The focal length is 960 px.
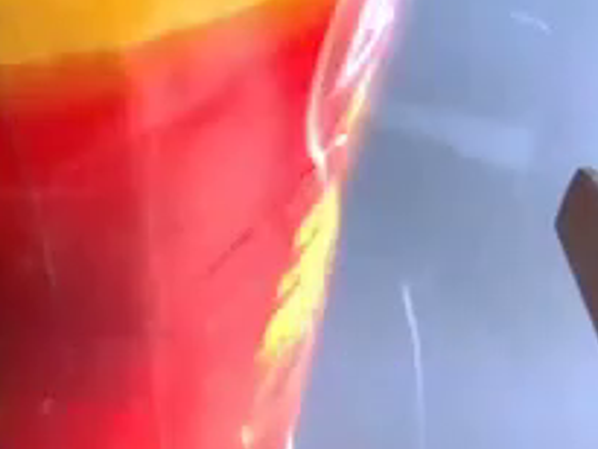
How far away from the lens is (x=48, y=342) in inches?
3.57

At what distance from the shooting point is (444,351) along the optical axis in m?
0.234

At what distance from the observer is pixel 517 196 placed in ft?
0.854

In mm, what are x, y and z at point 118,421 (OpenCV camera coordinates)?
(-21, 23, 109)

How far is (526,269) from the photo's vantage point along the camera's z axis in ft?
0.816

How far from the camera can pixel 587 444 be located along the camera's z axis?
22.6 centimetres

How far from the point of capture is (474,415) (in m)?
0.227

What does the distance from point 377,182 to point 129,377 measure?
164 mm

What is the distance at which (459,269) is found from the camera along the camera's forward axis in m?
0.247

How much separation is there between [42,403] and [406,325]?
0.143 metres

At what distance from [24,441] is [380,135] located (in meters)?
0.169

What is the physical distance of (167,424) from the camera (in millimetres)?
115

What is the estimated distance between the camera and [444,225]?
0.253 metres

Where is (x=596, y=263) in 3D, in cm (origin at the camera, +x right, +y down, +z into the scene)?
(3.4, 0.5, 12.2)

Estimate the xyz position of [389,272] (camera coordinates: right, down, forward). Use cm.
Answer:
(2.1, 1.2, 24.4)
